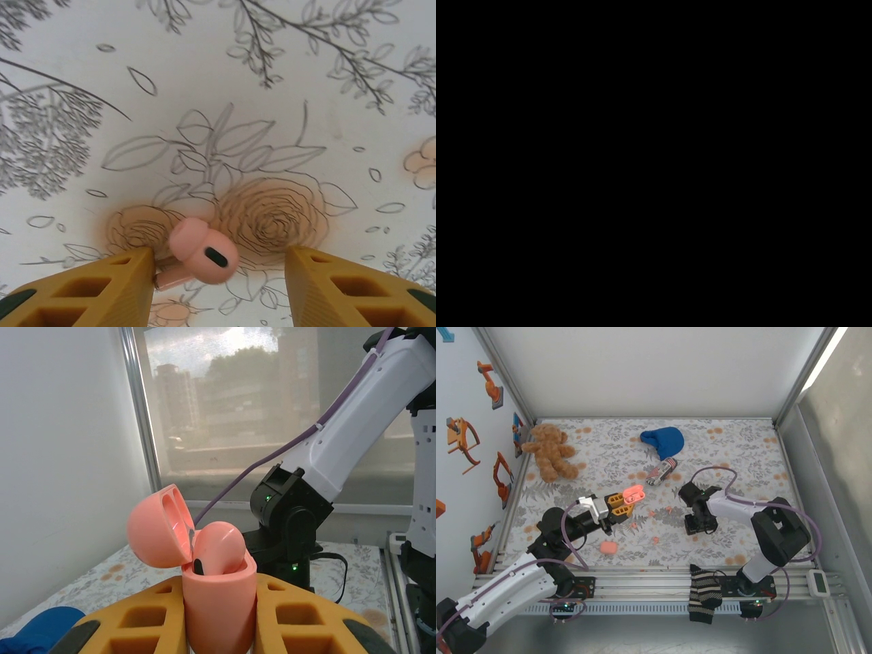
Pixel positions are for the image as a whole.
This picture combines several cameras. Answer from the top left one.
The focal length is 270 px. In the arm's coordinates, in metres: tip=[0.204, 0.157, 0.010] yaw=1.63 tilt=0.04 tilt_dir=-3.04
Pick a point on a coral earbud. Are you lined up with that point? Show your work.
Coral earbud: pixel (203, 253)
Where the gripper would land: (220, 260)
Gap right in the image: about -0.005 m
Gap up in the image: about 0.012 m
Image right, in the arm's axes = (cos(yaw), sin(yaw)) = (cos(1.63), sin(1.63)) = (-0.059, 0.998)
Image up, in the arm's axes = (-sin(yaw), cos(yaw)) = (-0.998, -0.059)
Move = gap right * image right + gap up * image up = -0.005 * (-0.059, 0.998) + 0.012 * (-0.998, -0.059) = (-0.012, -0.006) m
Goal = tip + move = (0.204, 0.157) + (-0.012, -0.006) = (0.192, 0.151) m
Length of the move = sqrt((-0.012)^2 + (-0.006)^2) = 0.013 m
Lined up (within 0.02 m)? 0.013 < 0.02, so yes
